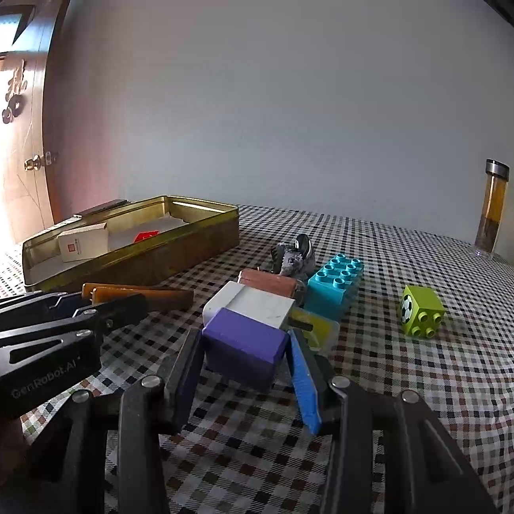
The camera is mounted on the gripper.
Q1. Assuming they are the same real size, which would fill less of this camera's frame, the grey toy or the white charger?
[1] the white charger
[2] the grey toy
A1. 2

Q2. Suppose the lens is sharp at the distance of the grey toy. Is the brown bar blurry from being behind the focus or in front of the focus?
[1] in front of the focus
[2] behind the focus
A2. 1

Q3. Would a left-to-right scan of this photo reach the white charger before the comb?
[1] no
[2] yes
A3. 1

Q4. An arm moving in from the image's left side grabs the first object it reaches horizontally. Which is it, the comb or the brown bar?
[1] the brown bar
[2] the comb
A4. 2

